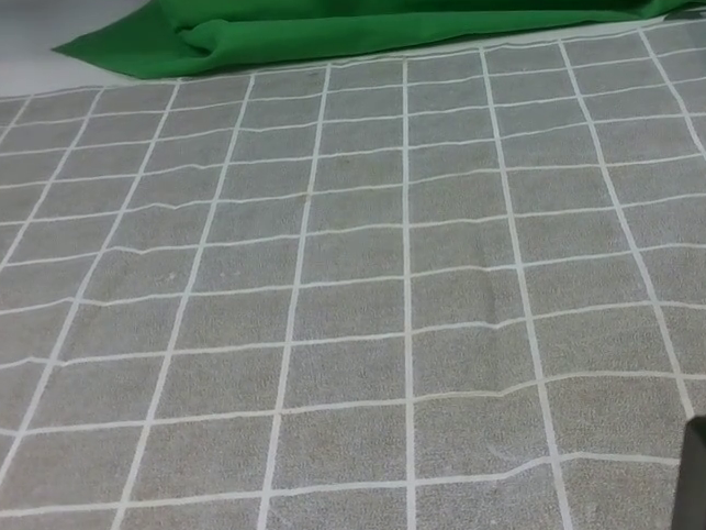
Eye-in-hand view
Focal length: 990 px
* **depth reading for pixel (253, 181):** 0.547 metres
* **how much farther pixel (22, 332) is than pixel (654, 526):** 0.154 metres
* **nearer of pixel (136, 30) and pixel (475, 91):** pixel (475, 91)
* **distant one of pixel (40, 30), pixel (579, 231):** pixel (40, 30)
